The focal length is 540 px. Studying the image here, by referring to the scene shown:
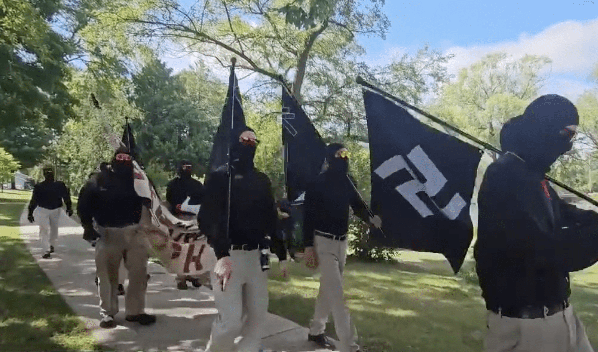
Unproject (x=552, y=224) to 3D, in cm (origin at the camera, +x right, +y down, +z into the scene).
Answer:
(115, 22, 243)

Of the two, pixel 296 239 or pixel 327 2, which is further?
pixel 296 239

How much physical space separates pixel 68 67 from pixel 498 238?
519 inches

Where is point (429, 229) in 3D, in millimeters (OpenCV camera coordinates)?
(848, 345, 3482)

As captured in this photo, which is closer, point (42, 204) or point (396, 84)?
point (42, 204)

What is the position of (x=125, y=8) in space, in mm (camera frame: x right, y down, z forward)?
(-4071, -3932, 12531)

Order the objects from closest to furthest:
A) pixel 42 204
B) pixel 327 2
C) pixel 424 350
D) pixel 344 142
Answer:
pixel 424 350
pixel 327 2
pixel 42 204
pixel 344 142

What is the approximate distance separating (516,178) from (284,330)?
3.86m

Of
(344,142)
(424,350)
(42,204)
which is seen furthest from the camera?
(344,142)

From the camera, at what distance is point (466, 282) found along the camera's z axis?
32.5ft

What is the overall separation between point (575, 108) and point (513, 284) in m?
0.89

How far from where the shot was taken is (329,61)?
13016 mm

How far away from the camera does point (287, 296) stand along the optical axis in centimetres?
774

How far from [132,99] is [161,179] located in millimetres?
4457

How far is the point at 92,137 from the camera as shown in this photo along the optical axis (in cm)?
2708

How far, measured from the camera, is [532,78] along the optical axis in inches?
869

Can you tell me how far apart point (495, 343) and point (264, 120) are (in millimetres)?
11018

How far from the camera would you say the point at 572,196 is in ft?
11.4

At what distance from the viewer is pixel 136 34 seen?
12.9 m

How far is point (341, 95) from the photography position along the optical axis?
43.1ft

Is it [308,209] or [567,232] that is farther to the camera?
[308,209]

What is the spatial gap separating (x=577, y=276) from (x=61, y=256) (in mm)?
10884

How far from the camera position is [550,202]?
2553 mm
